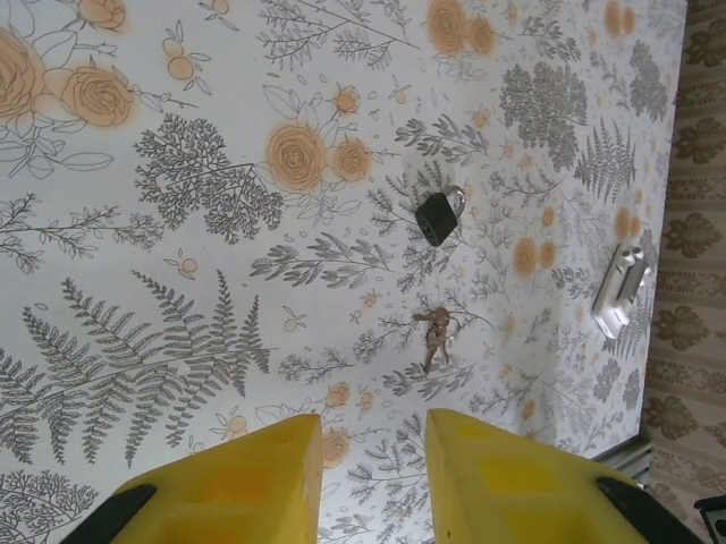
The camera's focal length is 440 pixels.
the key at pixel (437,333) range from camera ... 364 millimeters
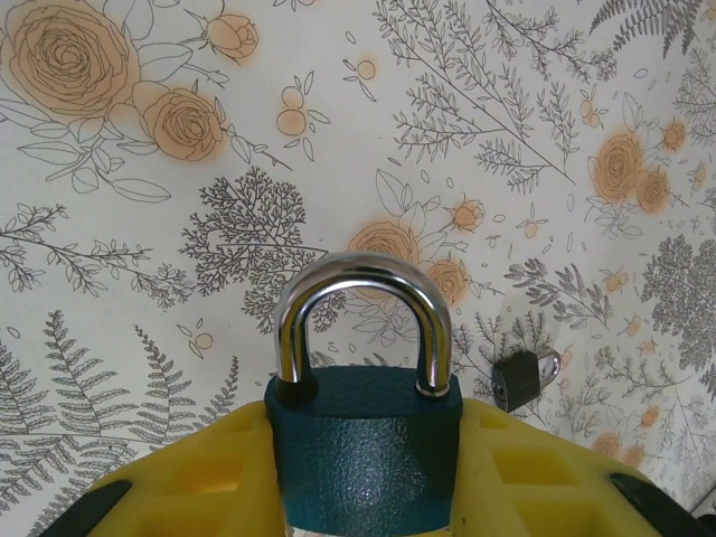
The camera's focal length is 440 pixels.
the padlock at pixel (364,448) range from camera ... 78 millimeters
